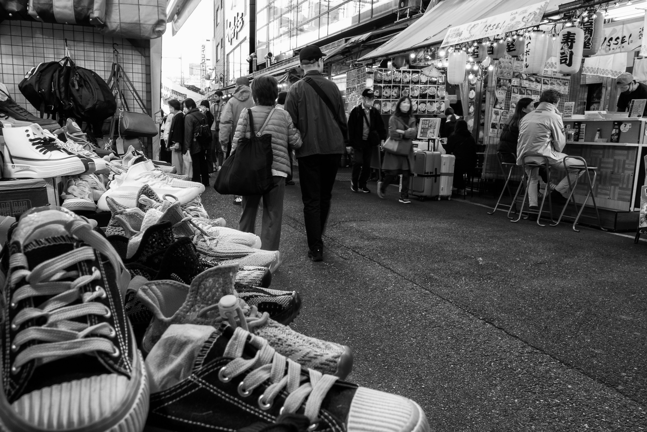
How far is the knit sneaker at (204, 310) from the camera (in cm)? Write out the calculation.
Opposite edges: (146, 327), (352, 356)
Actual span parallel to the image plane: about 36.7 cm
Span in the image = sqrt((352 - 146)^2 + (356 - 327)^2) = 208 px
Focal length: about 470 px
Distance = focal length * actual span / span in the image = 470 * 36.7 / 208 = 82.9 cm
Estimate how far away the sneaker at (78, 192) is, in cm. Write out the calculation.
Opposite edges: (61, 195), (92, 195)
Actual span parallel to the image plane: about 13.3 cm
Span in the image = 92 - 61 = 31 px
Distance = focal length * actual span / span in the image = 470 * 13.3 / 31 = 201.6 cm
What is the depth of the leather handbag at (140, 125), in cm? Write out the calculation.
Opposite edges: (119, 128), (157, 130)
Actual span parallel to the image plane: about 30.8 cm
Span in the image = sqrt((157 - 119)^2 + (130 - 128)^2) = 38 px
Distance = focal length * actual span / span in the image = 470 * 30.8 / 38 = 380.9 cm
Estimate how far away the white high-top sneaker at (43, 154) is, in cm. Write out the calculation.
Opposite edges: (3, 165), (94, 163)
Actual span parallel to the image plane: about 35.9 cm
Span in the image = sqrt((94 - 3)^2 + (165 - 163)^2) = 91 px
Distance = focal length * actual span / span in the image = 470 * 35.9 / 91 = 185.4 cm
